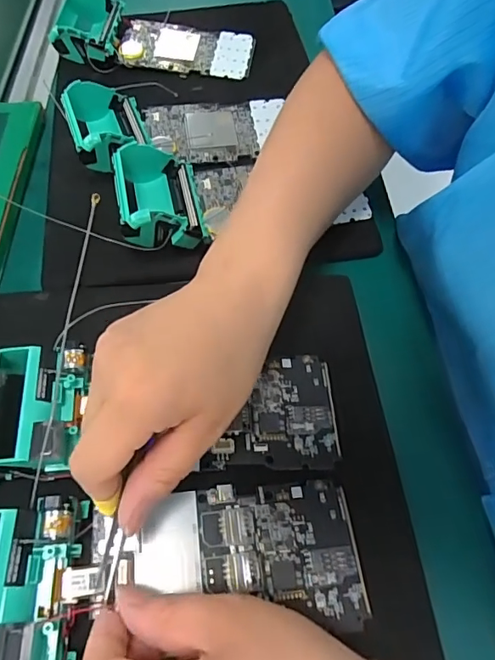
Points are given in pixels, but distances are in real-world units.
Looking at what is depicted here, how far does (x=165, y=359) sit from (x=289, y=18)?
0.438 metres

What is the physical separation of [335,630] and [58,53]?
488 millimetres

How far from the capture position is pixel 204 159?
375 millimetres

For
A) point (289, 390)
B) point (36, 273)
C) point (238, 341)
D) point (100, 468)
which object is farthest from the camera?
point (36, 273)

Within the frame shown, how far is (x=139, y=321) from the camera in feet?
0.761

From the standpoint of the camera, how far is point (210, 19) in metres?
0.456

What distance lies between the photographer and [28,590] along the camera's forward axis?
220 millimetres

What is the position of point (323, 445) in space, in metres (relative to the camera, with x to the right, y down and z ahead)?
(0.041, 0.062, 0.279)

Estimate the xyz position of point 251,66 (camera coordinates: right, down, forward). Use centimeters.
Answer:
(0.4, -25.5, 43.1)

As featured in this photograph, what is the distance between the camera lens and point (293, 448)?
0.913 feet

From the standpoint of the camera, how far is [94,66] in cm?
42.2

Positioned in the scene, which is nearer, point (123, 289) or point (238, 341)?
point (238, 341)

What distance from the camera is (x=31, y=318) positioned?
1.011ft

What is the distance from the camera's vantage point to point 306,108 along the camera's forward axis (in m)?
0.276

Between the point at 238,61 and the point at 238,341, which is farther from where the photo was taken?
the point at 238,61

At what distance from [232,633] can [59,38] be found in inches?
18.24

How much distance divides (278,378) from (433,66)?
188 mm

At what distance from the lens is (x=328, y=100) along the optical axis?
269 mm

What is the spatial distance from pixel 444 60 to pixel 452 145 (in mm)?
99

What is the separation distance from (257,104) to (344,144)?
161 mm

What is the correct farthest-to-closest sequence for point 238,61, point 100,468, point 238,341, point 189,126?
point 238,61 → point 189,126 → point 238,341 → point 100,468

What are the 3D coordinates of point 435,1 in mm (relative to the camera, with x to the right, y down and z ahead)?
(99, -174, 239)
